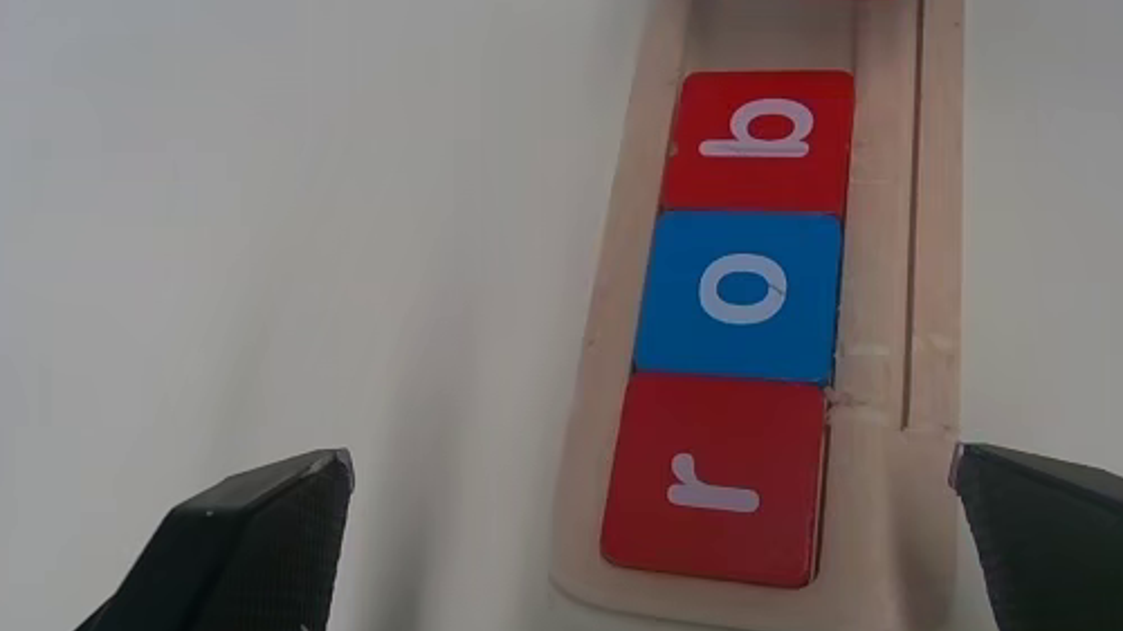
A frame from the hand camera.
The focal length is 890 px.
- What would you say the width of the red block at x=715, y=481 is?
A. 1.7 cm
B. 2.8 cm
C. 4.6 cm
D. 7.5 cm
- B.
